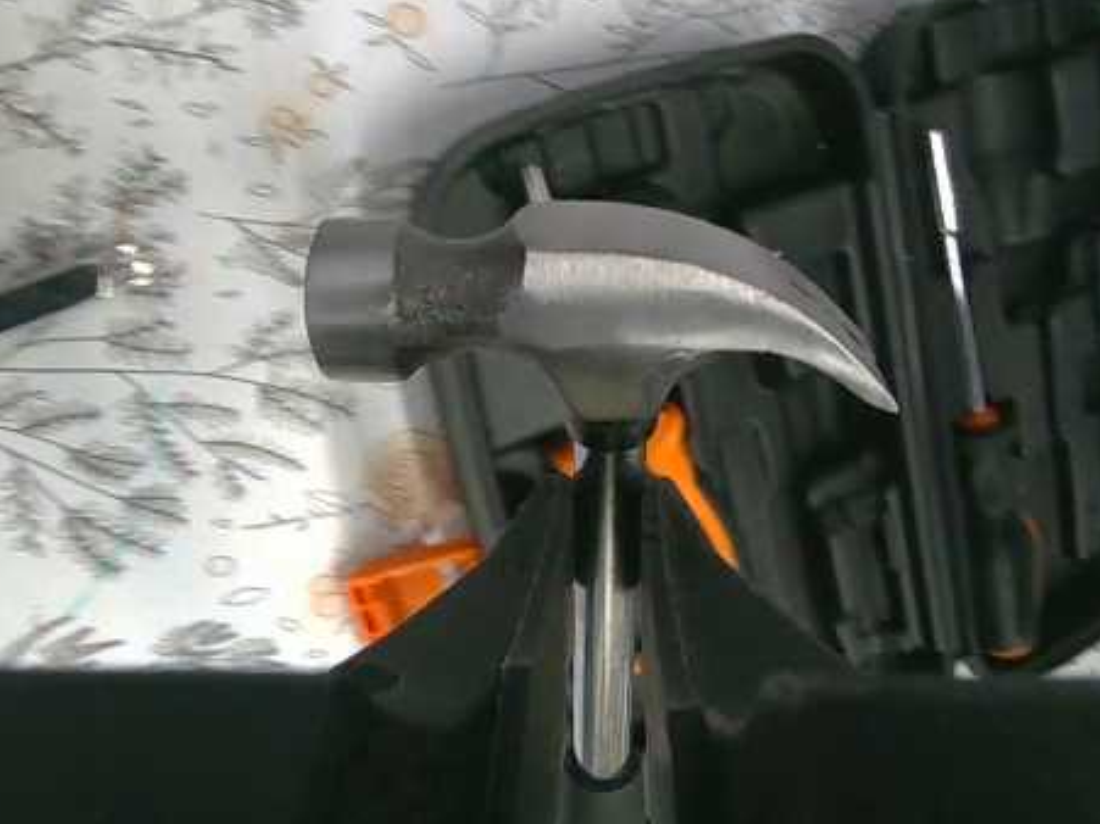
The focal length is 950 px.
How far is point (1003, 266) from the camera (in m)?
0.342
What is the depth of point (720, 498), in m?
0.306
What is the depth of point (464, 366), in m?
0.234
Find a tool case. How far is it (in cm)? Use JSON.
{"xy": [1057, 76], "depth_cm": 31.7}
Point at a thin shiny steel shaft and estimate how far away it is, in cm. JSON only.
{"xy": [608, 508], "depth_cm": 12.5}
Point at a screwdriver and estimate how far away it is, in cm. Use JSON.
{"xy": [1003, 532], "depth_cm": 33.5}
